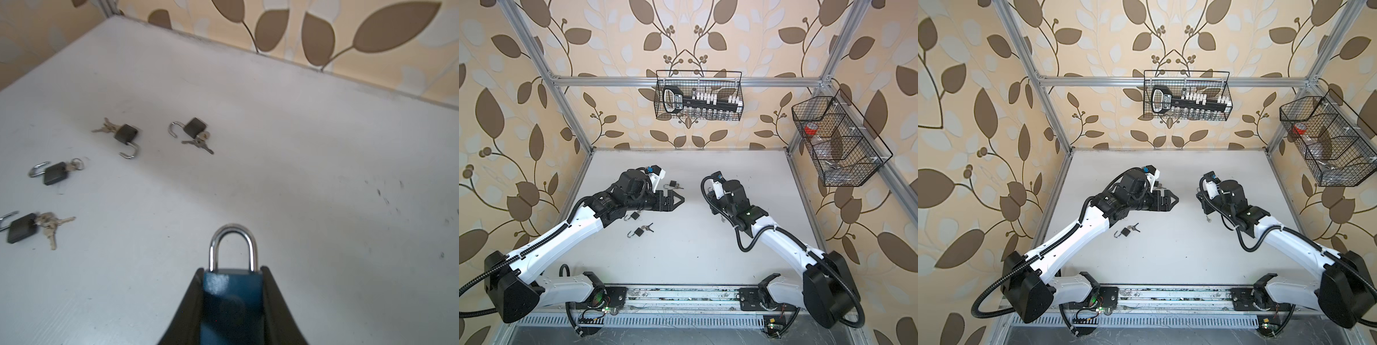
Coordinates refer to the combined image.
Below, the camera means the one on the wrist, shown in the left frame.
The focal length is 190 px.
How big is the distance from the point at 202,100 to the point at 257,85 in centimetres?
11.9

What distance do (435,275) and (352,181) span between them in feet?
0.43

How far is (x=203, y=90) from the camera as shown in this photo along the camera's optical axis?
1.334ft

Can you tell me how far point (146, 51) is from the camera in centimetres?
49.0

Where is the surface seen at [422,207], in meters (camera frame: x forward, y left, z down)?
(0.263, -0.267, 0.046)

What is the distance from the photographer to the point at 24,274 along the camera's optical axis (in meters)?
0.26

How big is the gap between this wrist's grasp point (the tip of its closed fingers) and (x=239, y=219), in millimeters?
180

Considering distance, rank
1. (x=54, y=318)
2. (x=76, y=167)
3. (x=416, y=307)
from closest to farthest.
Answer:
1. (x=416, y=307)
2. (x=54, y=318)
3. (x=76, y=167)

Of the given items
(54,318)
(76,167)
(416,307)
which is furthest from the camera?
(76,167)

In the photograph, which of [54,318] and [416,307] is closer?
[416,307]

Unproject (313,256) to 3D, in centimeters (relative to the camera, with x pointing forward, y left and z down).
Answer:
(24.5, -10.7, 10.0)

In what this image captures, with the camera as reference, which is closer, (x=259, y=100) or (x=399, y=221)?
(x=399, y=221)

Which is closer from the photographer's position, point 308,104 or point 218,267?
point 218,267

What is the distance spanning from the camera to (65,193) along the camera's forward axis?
1.030ft

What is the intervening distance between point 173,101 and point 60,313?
1.132 feet

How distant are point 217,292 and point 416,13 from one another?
47.1 centimetres

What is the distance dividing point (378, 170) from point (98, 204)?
1.428 ft

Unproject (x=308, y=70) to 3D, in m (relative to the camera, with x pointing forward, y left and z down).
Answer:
(0.412, -0.173, -0.208)

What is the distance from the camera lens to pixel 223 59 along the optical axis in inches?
17.83

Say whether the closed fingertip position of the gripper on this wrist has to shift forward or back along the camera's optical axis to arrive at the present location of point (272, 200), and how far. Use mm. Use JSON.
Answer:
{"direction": "forward", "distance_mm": 188}

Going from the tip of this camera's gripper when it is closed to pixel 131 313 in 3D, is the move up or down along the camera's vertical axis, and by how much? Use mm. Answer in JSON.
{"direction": "down", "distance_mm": 107}

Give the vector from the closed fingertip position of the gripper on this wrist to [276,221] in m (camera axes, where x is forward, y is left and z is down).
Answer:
(0.173, -0.065, 0.016)

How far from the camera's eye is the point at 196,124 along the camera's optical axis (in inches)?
13.68

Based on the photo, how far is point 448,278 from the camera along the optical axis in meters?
0.22

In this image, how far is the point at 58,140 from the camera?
1.208 feet

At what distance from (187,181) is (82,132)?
0.24 metres

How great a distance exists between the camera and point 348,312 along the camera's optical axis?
217 mm
